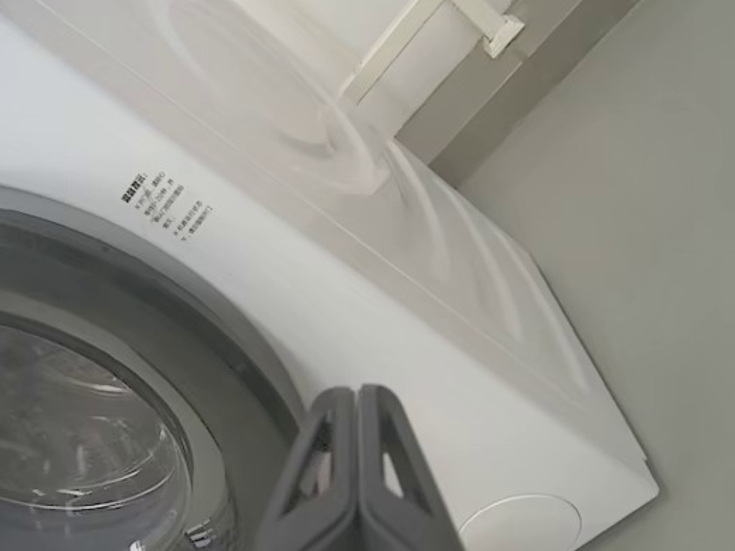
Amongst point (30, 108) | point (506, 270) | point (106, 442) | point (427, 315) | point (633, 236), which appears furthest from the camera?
point (633, 236)

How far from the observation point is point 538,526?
0.526 meters

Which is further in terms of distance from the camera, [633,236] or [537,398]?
[633,236]

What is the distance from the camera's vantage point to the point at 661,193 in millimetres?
844

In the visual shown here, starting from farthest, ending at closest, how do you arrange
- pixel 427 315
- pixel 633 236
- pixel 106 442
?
pixel 633 236, pixel 106 442, pixel 427 315

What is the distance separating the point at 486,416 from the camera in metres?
0.469

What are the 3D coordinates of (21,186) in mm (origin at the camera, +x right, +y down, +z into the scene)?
(-193, -50, 377)

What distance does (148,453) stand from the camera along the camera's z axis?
52.8 centimetres

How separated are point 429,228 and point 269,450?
9.78 inches

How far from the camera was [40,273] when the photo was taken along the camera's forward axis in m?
0.360

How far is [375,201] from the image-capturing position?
53.8 centimetres

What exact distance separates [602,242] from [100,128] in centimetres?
66.3

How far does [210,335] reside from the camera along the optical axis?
0.381 m

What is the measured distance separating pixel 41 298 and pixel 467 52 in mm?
992

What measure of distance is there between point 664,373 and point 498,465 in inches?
10.66

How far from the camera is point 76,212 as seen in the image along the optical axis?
1.256ft

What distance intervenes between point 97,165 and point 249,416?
169mm

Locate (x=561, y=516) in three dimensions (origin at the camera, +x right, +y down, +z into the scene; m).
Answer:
(0.144, 0.182, 0.522)

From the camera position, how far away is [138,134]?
0.366m

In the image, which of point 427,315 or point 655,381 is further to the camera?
point 655,381

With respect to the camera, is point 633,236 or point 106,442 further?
point 633,236

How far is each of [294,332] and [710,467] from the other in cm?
38.0

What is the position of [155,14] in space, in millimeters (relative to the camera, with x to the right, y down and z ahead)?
(-156, -190, 502)
